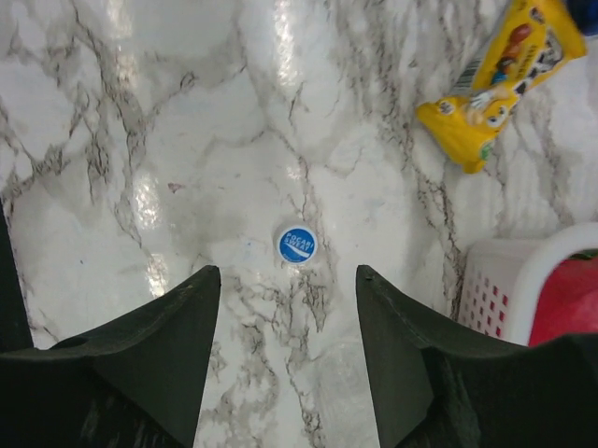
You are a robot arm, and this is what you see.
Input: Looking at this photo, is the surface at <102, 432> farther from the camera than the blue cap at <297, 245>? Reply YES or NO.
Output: NO.
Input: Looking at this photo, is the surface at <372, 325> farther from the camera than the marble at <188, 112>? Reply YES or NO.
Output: NO.
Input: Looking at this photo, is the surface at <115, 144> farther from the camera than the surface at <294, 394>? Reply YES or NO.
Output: NO.
